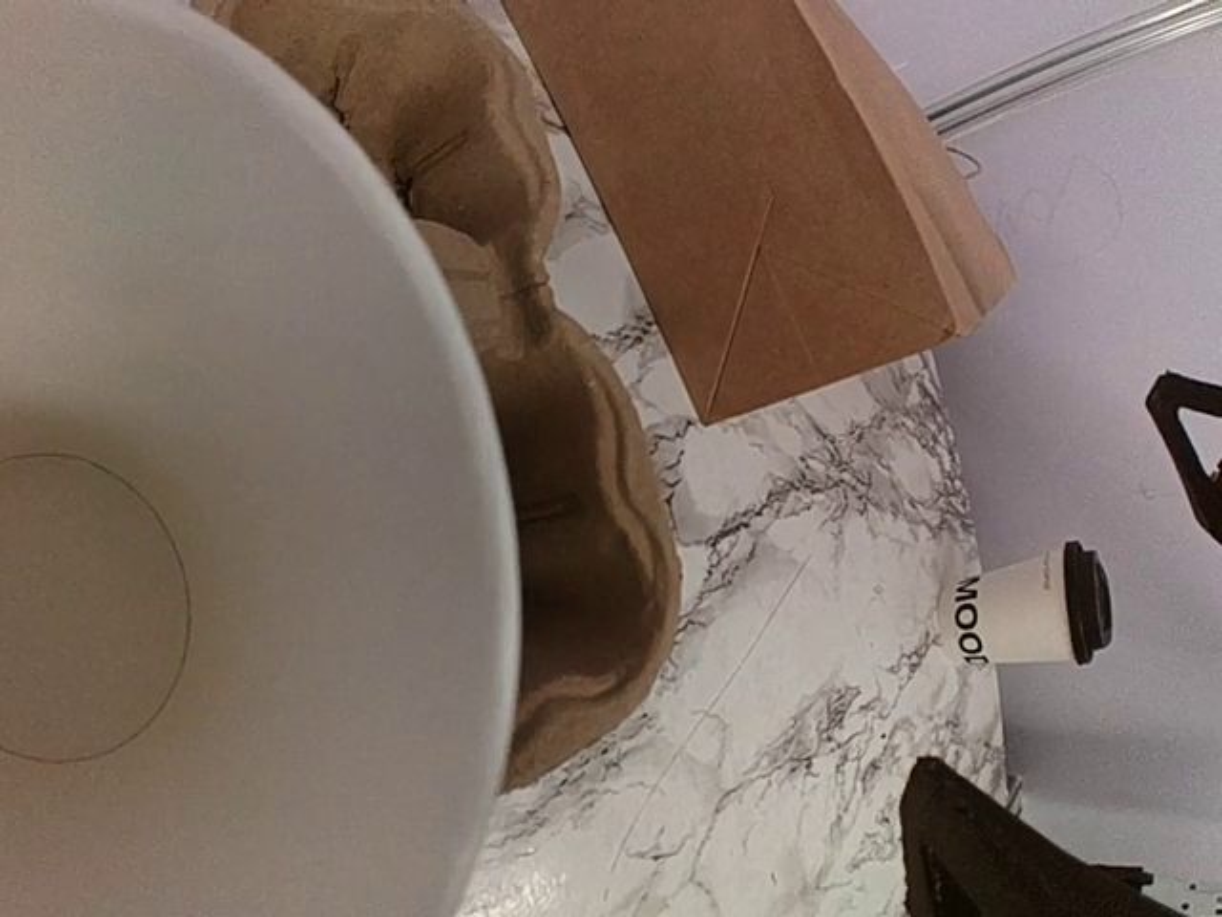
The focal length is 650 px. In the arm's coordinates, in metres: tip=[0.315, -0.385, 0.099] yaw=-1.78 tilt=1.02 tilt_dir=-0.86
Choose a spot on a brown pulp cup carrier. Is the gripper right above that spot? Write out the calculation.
Brown pulp cup carrier: pixel (417, 77)
Where the gripper would land: (502, 778)
Error right in the picture: about -0.033 m
Error up in the picture: about 0.186 m
Picture right, in the arm's axes = (cos(yaw), sin(yaw)) = (cos(-1.78), sin(-1.78)) = (-0.208, -0.978)
Picture up, in the arm's axes = (-sin(yaw), cos(yaw)) = (0.978, -0.208)
Move = error right * picture right + error up * picture up = -0.033 * (-0.208, -0.978) + 0.186 * (0.978, -0.208) = (0.189, -0.006) m
New position = tip + move = (0.315, -0.385) + (0.189, -0.006) = (0.504, -0.391) m
Distance to move = sqrt(0.189^2 + (-0.006)^2) = 0.189 m
Lined up (within 0.02 m)? 0.189 >= 0.02, so no
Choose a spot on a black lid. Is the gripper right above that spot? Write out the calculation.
Black lid: pixel (1089, 597)
Where the gripper would land: (502, 778)
Error right in the picture: about 0.395 m
Error up in the picture: about 0.044 m
Picture right, in the arm's axes = (cos(yaw), sin(yaw)) = (cos(-1.78), sin(-1.78)) = (-0.208, -0.978)
Picture up, in the arm's axes = (-sin(yaw), cos(yaw)) = (0.978, -0.208)
Move = error right * picture right + error up * picture up = 0.395 * (-0.208, -0.978) + 0.044 * (0.978, -0.208) = (-0.039, -0.395) m
New position = tip + move = (0.315, -0.385) + (-0.039, -0.395) = (0.276, -0.780) m
Distance to move = sqrt((-0.039)^2 + (-0.395)^2) = 0.397 m
Lined up (within 0.02 m)? 0.397 >= 0.02, so no
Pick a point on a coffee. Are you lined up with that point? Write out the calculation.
Coffee: pixel (1041, 610)
Where the gripper would land: (502, 778)
Error right in the picture: about 0.391 m
Error up in the picture: about 0.041 m
Picture right, in the arm's axes = (cos(yaw), sin(yaw)) = (cos(-1.78), sin(-1.78)) = (-0.208, -0.978)
Picture up, in the arm's axes = (-sin(yaw), cos(yaw)) = (0.978, -0.208)
Move = error right * picture right + error up * picture up = 0.391 * (-0.208, -0.978) + 0.041 * (0.978, -0.208) = (-0.041, -0.391) m
New position = tip + move = (0.315, -0.385) + (-0.041, -0.391) = (0.274, -0.776) m
Distance to move = sqrt((-0.041)^2 + (-0.391)^2) = 0.393 m
Lined up (within 0.02 m)? 0.393 >= 0.02, so no
